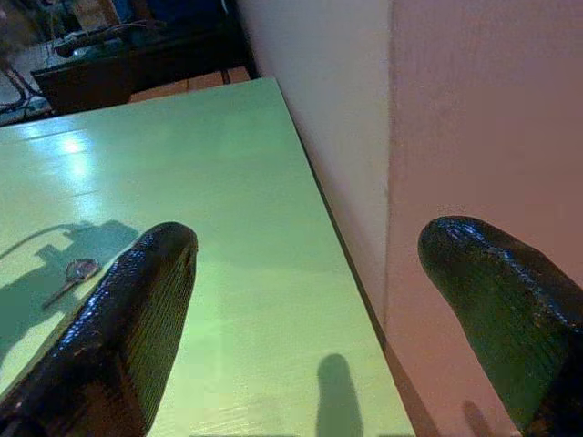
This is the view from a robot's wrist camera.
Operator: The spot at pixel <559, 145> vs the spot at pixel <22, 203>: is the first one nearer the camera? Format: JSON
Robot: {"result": true}
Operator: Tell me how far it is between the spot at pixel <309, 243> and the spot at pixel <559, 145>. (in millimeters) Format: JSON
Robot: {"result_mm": 175}
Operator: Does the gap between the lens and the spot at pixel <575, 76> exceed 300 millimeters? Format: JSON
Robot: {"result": false}
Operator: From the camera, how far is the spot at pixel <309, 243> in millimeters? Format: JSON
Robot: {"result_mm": 286}
